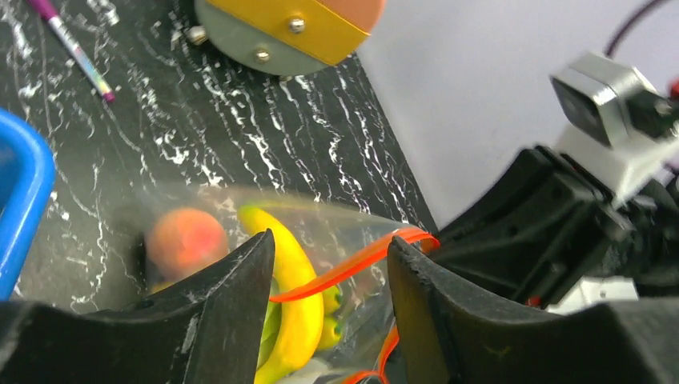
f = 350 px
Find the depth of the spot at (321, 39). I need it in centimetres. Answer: 48.9 cm.
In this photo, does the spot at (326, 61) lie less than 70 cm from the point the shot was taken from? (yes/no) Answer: Yes.
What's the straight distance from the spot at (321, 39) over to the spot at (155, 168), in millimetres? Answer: 282 mm.
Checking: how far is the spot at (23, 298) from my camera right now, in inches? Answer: 11.3 in.
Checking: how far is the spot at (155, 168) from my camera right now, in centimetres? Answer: 39.9 cm.
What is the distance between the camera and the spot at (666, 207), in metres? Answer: 0.214 m.
